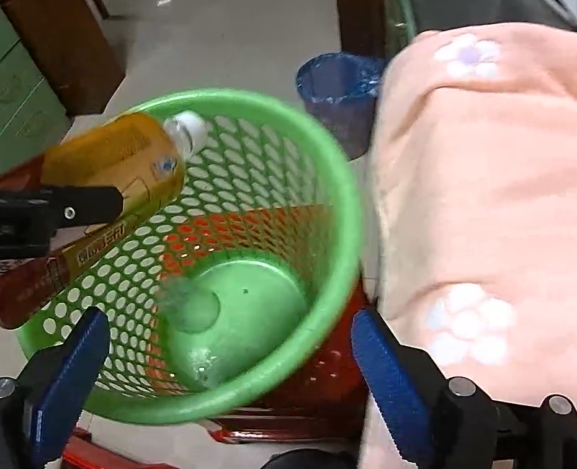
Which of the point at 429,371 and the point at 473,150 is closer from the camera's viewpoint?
the point at 429,371

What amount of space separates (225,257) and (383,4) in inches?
33.86

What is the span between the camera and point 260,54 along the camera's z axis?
1.52 meters

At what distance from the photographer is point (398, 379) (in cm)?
8.7

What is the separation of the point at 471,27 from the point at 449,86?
55 mm

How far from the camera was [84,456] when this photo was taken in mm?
610

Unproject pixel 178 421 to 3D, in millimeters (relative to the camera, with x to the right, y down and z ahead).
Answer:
(-54, 100, 179)

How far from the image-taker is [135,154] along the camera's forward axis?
0.624ft

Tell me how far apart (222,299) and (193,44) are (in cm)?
160.1

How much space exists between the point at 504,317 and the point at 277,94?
1.34 metres

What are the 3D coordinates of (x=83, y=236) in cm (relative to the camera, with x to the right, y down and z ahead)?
(-9.6, 0.2, 16.1)

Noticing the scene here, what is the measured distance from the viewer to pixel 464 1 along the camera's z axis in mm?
299

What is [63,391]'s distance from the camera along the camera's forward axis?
2.82 inches

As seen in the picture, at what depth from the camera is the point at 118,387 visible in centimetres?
24.0

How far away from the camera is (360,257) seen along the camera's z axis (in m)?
0.22

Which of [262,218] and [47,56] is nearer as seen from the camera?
[262,218]

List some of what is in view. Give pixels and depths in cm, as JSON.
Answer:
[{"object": "peach flower-patterned cloth", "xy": [496, 175], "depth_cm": 18.7}, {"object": "bottle", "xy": [111, 175], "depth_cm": 17.8}]
